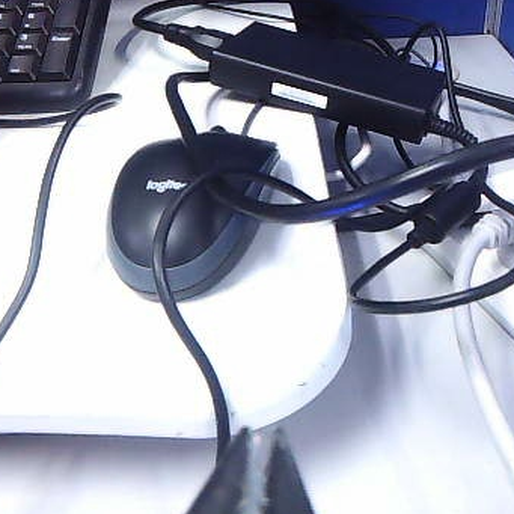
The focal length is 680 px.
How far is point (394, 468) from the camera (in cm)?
25.6
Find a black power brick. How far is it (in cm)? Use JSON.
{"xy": [336, 80], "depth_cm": 38.3}
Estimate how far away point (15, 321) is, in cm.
24.6
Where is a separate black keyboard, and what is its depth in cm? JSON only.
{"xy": [29, 2], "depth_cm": 43.0}
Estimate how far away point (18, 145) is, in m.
0.357
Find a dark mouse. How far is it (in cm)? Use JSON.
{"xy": [210, 238], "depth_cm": 25.1}
